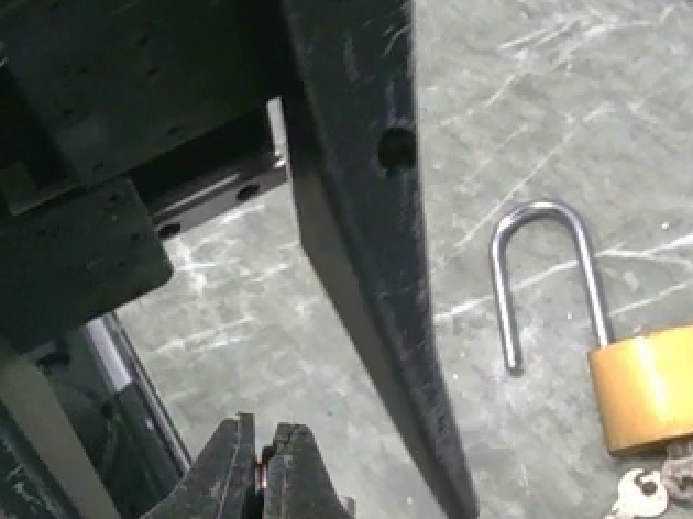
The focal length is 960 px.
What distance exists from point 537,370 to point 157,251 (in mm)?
258

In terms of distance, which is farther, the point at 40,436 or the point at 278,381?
the point at 278,381

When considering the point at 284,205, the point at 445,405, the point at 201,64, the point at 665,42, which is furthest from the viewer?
the point at 284,205

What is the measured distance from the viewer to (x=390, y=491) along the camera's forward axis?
0.424 meters

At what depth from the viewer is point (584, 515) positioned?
1.273 feet

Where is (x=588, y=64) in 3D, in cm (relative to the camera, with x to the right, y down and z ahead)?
(11.8, -9.5, 48.1)

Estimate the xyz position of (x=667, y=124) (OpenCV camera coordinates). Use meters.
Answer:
(0.147, -0.062, 0.451)

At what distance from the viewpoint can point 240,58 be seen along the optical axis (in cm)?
16.0

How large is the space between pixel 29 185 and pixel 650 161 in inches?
13.38

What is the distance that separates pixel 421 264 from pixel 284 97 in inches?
1.49

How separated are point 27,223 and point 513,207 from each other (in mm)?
316

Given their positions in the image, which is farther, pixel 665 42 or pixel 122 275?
pixel 665 42

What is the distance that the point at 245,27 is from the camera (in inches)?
6.10

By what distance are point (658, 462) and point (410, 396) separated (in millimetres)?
248

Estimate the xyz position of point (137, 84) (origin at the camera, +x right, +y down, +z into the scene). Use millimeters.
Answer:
(-34, -28, 153)

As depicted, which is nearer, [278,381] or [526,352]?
[526,352]

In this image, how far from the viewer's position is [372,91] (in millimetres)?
151

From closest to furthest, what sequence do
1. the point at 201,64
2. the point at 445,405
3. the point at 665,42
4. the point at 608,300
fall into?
the point at 201,64 < the point at 445,405 < the point at 608,300 < the point at 665,42

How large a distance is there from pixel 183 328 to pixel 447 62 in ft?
0.650

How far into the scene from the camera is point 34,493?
160 mm

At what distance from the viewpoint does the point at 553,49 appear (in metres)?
0.493

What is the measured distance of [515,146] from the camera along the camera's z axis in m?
0.476

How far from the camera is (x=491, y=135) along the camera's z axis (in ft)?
1.587
